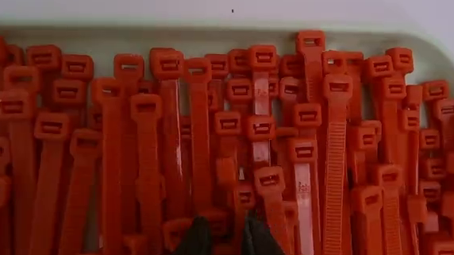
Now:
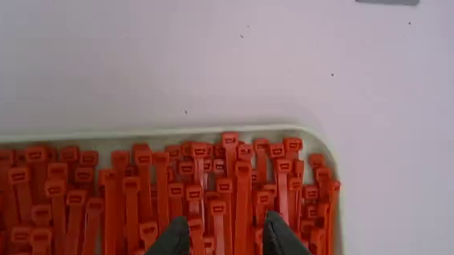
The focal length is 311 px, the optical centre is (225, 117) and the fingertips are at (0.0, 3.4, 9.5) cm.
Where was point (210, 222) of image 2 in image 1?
[290, 176]
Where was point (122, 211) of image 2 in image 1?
[133, 154]
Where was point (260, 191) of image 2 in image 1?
[362, 128]
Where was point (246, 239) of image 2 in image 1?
[342, 207]
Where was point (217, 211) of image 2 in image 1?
[301, 156]
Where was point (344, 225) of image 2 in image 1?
out of view
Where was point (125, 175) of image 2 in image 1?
[137, 92]
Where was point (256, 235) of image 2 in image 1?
[362, 199]
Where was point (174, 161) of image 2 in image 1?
[218, 79]
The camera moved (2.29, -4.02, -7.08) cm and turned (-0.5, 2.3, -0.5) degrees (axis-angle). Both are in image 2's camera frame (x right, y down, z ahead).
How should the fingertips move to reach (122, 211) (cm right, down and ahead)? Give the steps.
In image 1: (133, 154)
Lens distortion: small
Without the rotation = (133, 154) rotated by (0.5, -2.3, 0.5) degrees = (119, 151)
Parallax in y = 151 - 211 = -60 px
Pixels from centre = 151 - 117 = 34 px
Depth = (focal length × move down - pixels from centre × move ahead) / parallax = (311 × (-4.02) - 34 × (-7.08)) / (-60) = (-1250.22 - (-240.72)) / (-60) = -1009.5 / (-60) = 16.8 cm
Right of the camera = (x - centre x) × depth / focal length = (122 - 225) × 16.8 / 311 = -5.6 cm
Down from the camera = (y - centre y) × depth / focal length = (211 - 117) × 16.8 / 311 = 5.1 cm
From the fingertips = (right, down, depth) - fingertips = (-5.6, 5.1, 16.8) - (0.0, 3.4, 9.5) = (-5.6, 1.7, 7.3) cm
Is that point where the fingertips would close? no
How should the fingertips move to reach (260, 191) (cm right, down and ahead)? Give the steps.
In image 1: (362, 128)
Lens distortion: small
Without the rotation = (362, 128) rotated by (0.5, -2.3, 0.5) degrees = (347, 126)
Parallax in x = 347 - 260 = 87 px
Pixels from centre = 347 - 225 = 122 px
Depth = (focal length × move right - pixels from centre × move ahead) / parallax = (311 × 2.29 - 122 × (-7.08)) / 87 = (712.19 - (-863.76)) / 87 = 1575.95 / 87 = 18.1 cm
Right of the camera = (x - centre x) × depth / focal length = (260 - 225) × 18.1 / 311 = 2.0 cm
Down from the camera = (y - centre y) × depth / focal length = (191 - 117) × 18.1 / 311 = 4.3 cm
From the fingertips = (right, down, depth) - fingertips = (2.0, 4.3, 18.1) - (0.0, 3.4, 9.5) = (2.0, 0.9, 8.6) cm
Is that point where the fingertips would close? no
